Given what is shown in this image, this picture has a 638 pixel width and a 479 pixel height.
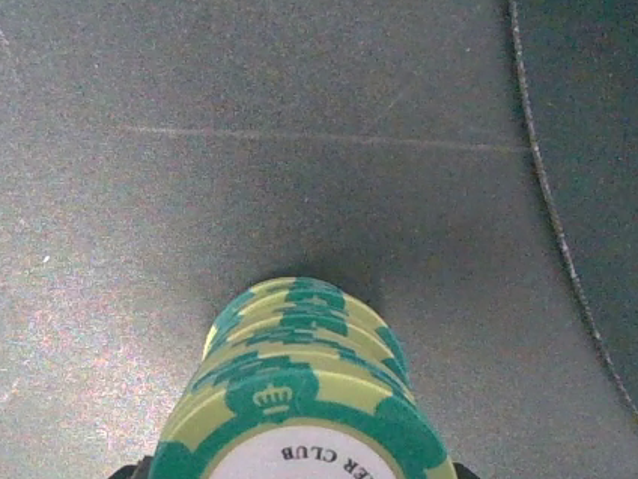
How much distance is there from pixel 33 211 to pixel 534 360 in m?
0.123

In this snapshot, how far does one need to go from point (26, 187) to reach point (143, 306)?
0.123ft

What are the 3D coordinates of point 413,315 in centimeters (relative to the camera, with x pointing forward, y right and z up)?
(14.0, 2.2, -1.8)

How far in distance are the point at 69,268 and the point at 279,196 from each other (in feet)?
0.168

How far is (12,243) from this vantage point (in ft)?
0.428

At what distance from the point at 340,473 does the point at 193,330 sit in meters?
0.071

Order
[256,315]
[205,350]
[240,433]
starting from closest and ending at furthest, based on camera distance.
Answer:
[240,433], [256,315], [205,350]

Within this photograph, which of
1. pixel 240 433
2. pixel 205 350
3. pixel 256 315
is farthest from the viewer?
pixel 205 350

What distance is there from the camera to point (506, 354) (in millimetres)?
144

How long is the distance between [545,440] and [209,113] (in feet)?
0.373

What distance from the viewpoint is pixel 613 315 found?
0.143 meters

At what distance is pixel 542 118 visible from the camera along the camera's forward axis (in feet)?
0.441

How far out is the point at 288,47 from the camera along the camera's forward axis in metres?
0.130

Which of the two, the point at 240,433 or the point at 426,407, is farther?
the point at 426,407

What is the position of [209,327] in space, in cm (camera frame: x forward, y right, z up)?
(13.7, -2.6, -2.1)

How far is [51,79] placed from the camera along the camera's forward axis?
0.126m

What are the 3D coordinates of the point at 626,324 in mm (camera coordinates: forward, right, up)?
(143, 73, -20)

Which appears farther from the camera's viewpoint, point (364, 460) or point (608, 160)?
point (608, 160)

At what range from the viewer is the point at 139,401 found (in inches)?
5.44

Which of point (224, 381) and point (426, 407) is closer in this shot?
point (224, 381)

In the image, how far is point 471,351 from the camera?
143 millimetres

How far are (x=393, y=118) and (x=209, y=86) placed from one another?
0.041 m

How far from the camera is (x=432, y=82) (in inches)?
5.24
